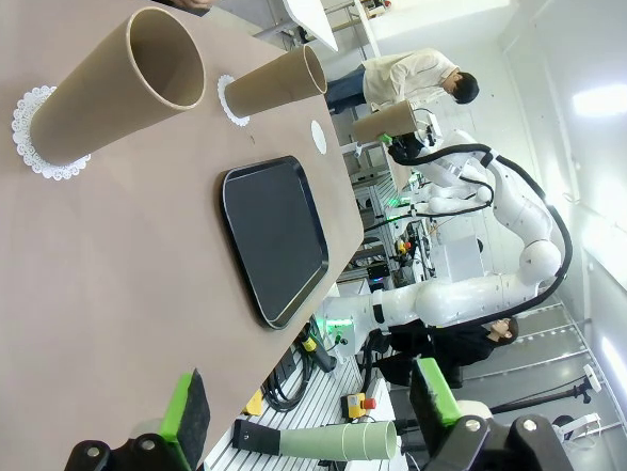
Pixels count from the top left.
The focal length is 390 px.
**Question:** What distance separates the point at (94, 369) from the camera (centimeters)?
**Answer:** 28.7 centimeters

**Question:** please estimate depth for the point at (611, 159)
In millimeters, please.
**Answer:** 2648 millimeters

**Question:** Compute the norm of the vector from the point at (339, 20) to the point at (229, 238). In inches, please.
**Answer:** 159.0 inches

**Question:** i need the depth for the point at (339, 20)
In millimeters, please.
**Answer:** 3813 millimeters

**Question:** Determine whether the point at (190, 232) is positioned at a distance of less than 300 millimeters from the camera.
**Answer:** No

